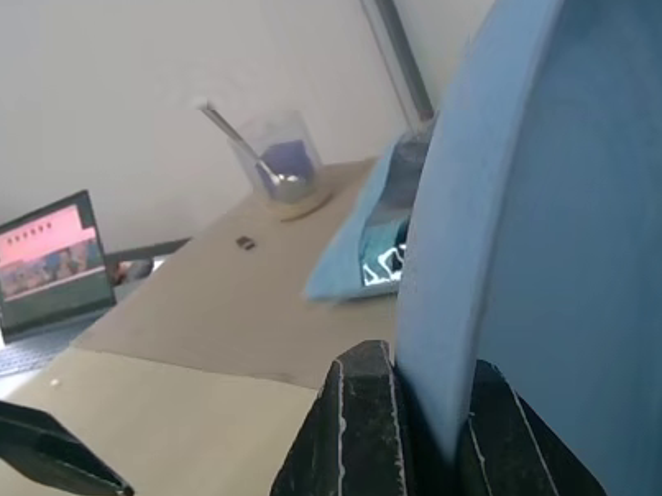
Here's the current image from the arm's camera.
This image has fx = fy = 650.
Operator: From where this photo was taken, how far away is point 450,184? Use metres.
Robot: approx. 0.076 m
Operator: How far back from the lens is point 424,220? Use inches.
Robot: approx. 3.1 in
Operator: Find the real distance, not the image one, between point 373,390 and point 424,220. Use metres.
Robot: approx. 0.021 m
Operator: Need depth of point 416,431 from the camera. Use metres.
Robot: approx. 0.072 m
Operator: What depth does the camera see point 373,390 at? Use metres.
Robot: approx. 0.074 m
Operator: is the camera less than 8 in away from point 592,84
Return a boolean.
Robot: true
